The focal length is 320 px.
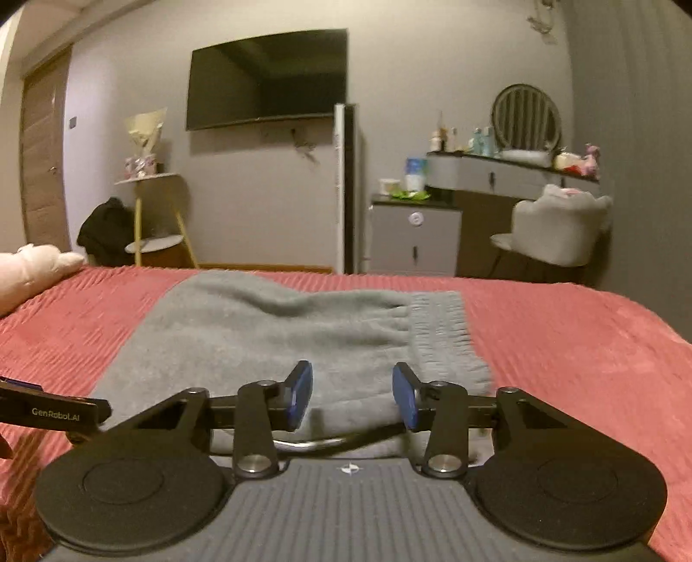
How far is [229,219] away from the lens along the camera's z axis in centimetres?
194.4

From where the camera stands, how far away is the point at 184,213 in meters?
1.937

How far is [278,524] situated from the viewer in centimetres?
4.4

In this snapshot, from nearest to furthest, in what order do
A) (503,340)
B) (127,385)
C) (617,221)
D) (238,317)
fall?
(127,385)
(238,317)
(503,340)
(617,221)

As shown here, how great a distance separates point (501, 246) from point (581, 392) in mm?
1298

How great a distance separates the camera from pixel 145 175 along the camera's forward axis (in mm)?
1493

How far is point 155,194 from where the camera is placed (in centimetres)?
188.2

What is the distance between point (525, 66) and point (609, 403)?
210.2 cm

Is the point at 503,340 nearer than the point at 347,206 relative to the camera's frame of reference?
Yes

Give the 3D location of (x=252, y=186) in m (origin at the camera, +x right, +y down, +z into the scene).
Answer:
(-0.607, -0.681, 1.871)

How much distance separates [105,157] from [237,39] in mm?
1315

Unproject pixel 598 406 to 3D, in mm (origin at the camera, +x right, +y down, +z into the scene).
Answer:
(227, 101, 221)

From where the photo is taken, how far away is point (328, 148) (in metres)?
1.769

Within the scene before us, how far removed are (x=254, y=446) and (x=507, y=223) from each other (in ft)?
5.368

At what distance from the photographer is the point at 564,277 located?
1.402 meters

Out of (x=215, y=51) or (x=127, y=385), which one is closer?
(x=127, y=385)

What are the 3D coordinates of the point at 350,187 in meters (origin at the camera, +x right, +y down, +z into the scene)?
(-0.003, -0.545, 1.564)

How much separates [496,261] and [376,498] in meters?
1.672

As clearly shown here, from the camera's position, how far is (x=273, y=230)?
195.5cm

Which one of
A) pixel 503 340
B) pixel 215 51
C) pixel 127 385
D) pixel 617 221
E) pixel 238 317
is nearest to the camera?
pixel 127 385

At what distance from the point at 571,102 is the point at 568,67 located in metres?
0.262

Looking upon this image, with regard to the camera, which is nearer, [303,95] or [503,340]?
[503,340]

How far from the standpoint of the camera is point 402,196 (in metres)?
1.530
